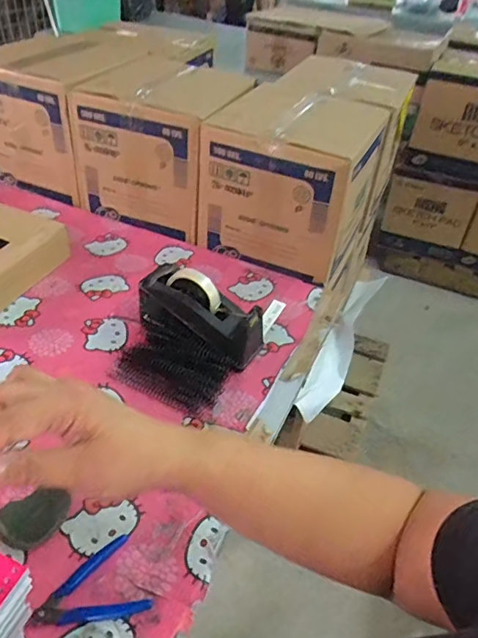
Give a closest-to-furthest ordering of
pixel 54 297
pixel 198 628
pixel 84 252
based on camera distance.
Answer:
pixel 54 297, pixel 84 252, pixel 198 628

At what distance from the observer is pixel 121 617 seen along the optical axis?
1.704ft

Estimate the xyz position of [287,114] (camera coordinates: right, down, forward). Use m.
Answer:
(0.102, -0.435, 1.081)

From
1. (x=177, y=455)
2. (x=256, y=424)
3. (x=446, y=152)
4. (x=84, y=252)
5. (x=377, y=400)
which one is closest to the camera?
(x=177, y=455)

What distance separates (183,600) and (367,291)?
3.486 feet

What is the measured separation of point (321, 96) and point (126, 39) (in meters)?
0.440

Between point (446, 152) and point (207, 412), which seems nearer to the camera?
point (207, 412)

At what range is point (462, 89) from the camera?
1.518 m

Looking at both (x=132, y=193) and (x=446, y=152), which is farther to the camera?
(x=446, y=152)

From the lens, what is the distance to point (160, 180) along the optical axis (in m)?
0.984

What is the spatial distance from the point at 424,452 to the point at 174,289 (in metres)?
1.203

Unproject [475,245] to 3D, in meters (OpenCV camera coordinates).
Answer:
(0.938, -0.292, 2.012)

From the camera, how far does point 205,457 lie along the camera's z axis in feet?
1.088

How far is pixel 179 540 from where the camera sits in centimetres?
58.1

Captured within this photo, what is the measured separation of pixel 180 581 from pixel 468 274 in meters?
1.899

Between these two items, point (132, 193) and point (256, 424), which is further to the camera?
point (132, 193)

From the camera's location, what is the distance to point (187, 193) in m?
0.976

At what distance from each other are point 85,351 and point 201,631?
76.6 cm

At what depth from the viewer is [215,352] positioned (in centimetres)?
77.7

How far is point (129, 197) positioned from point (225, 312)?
41.1cm

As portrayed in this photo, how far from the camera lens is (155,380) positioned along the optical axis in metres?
0.751

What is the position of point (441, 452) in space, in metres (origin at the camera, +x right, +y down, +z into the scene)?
(0.669, 0.441, 1.674)

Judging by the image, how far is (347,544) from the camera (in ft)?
1.213
